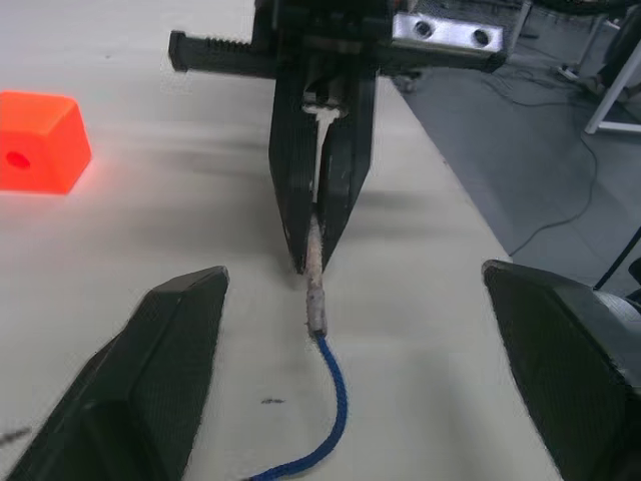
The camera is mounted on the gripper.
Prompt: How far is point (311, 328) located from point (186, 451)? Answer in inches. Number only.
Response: 1.8

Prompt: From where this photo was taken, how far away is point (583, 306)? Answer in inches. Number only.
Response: 2.7

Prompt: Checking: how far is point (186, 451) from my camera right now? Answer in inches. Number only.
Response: 2.8

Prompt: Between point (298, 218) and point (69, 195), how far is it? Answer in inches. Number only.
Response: 4.0

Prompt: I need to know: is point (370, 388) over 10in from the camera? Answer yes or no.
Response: No

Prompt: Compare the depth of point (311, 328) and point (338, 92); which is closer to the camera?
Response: point (311, 328)

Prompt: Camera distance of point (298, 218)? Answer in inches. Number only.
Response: 5.1

